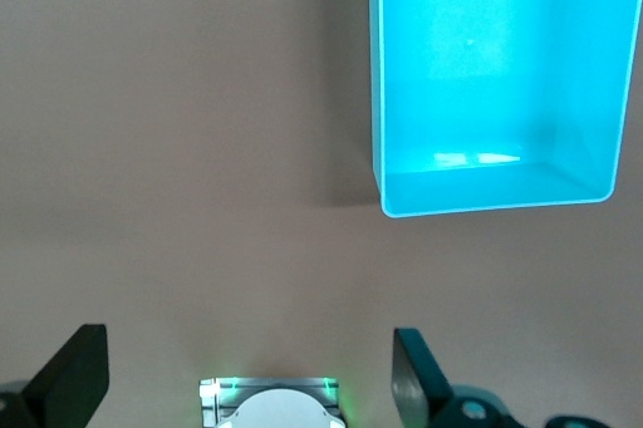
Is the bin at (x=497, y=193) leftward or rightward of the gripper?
The bin at (x=497, y=193)? right.

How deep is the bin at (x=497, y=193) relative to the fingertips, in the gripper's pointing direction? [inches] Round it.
14 in or so.

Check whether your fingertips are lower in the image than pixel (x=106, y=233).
Yes.

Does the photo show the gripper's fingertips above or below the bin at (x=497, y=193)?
The gripper's fingertips appear below the bin at (x=497, y=193) in the photo.

